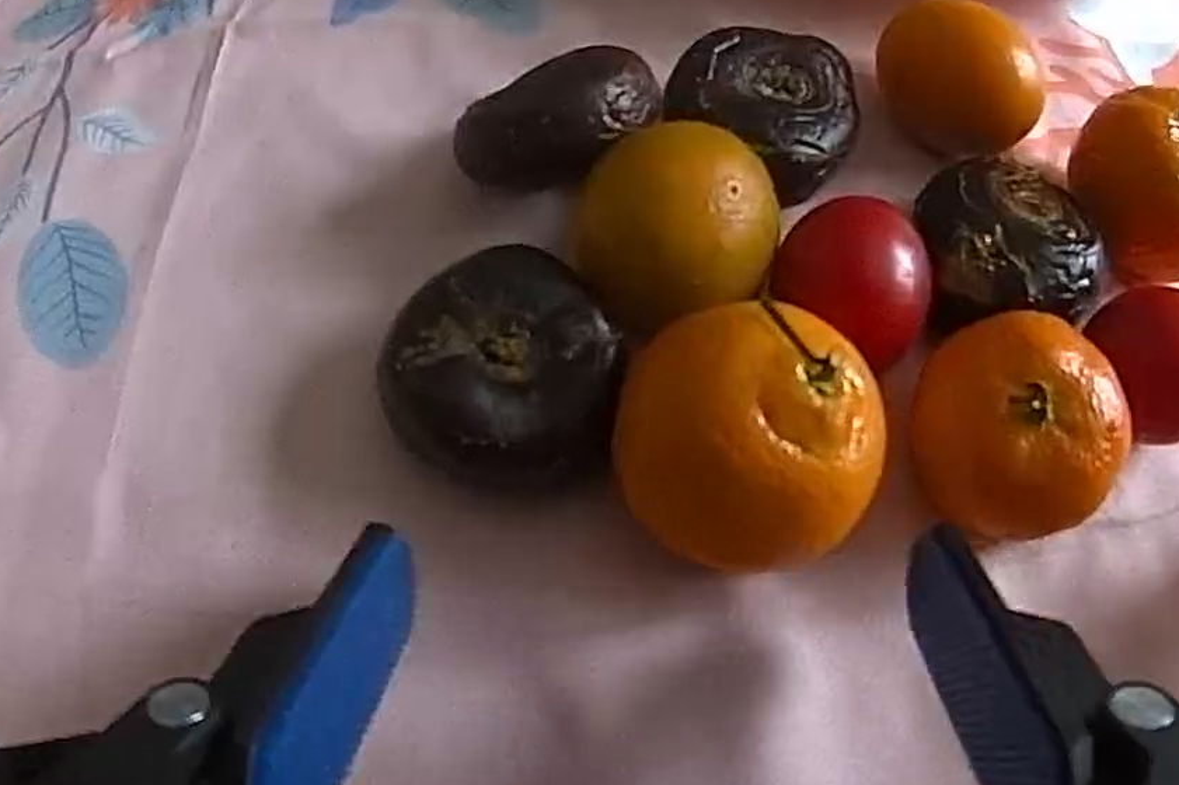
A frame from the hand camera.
Prompt: how wide would u say the large orange is
A rough figure will do.
Response: 4 centimetres

